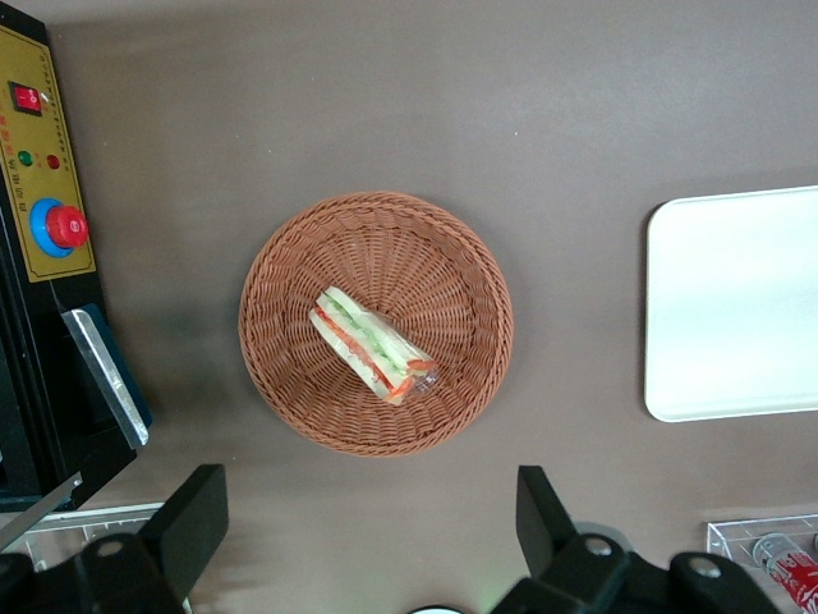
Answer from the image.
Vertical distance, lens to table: 56.5 cm
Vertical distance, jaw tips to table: 41.9 cm
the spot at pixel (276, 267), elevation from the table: 4.1 cm
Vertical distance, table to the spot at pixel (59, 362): 11.2 cm
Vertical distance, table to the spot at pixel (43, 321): 11.7 cm
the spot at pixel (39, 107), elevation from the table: 4.6 cm
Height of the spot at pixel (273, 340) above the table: 2.8 cm
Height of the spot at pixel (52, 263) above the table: 8.4 cm
